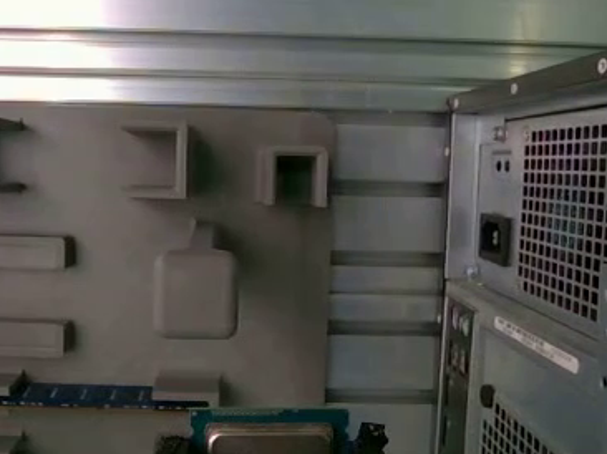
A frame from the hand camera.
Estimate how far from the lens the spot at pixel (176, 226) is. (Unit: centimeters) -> I'd estimate 35.8 centimeters.
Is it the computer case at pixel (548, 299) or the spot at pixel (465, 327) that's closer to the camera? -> The computer case at pixel (548, 299), it seems.
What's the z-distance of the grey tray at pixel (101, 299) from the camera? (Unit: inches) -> Close to 14.0 inches.
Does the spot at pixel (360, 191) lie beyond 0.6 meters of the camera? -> No.
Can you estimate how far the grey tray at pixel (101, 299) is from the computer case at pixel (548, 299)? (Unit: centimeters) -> Estimated: 22.4 centimeters.
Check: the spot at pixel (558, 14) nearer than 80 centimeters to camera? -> Yes.
